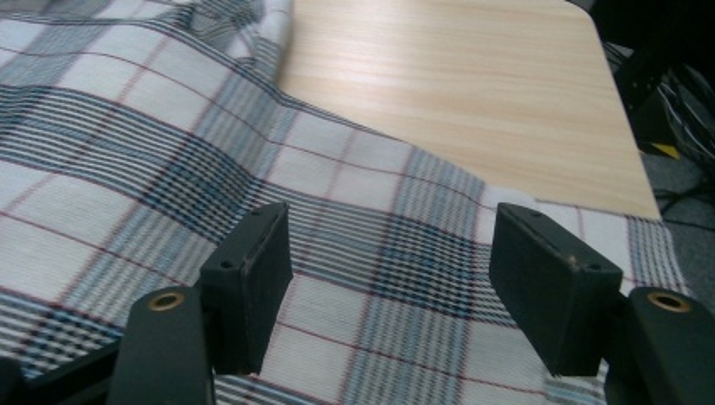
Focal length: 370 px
> How far from the camera would you say the spot at pixel (144,228) is? A rough figure will do.
14 cm
> How far from the camera would you say the spot at pixel (673,270) is? A rough figure will do.
15 cm
> How far from the camera would you say the spot at pixel (565,183) is? A rough figure will do.
17 cm
> How far from the camera would you say the spot at pixel (555,172) is? A rough figure will do.
18 cm
> How far from the camera would you say the spot at pixel (709,259) is? A rough figure will do.
89 cm
